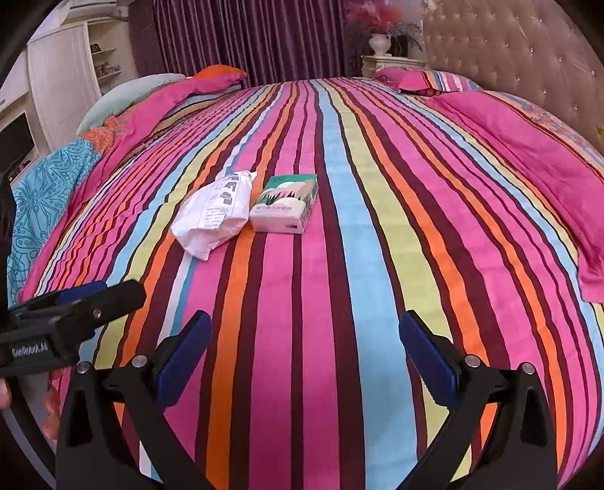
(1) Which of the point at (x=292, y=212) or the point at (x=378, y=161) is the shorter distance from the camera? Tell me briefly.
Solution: The point at (x=292, y=212) is in front.
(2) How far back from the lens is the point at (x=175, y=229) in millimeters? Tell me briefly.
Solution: About 178 millimeters.
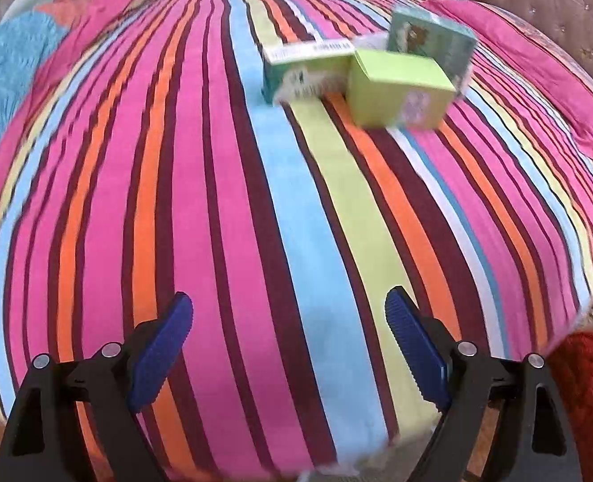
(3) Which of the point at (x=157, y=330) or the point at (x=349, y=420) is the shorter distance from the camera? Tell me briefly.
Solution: The point at (x=157, y=330) is in front.
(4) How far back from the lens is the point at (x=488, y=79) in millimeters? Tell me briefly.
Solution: About 314 millimeters.
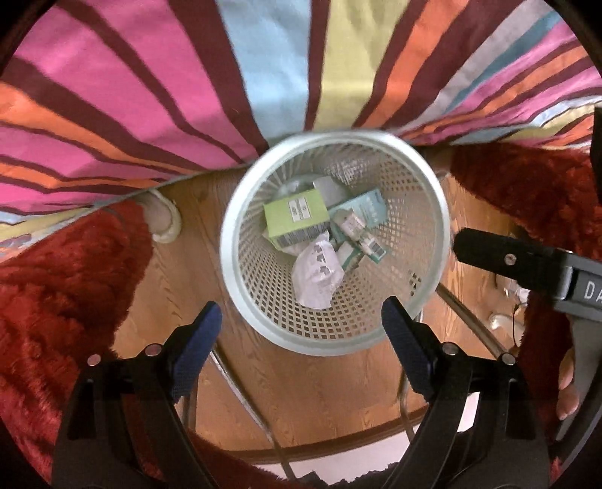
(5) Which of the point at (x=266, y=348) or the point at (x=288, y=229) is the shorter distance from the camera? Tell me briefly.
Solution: The point at (x=288, y=229) is in front.
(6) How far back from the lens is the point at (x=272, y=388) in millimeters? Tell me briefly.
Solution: About 544 millimeters.
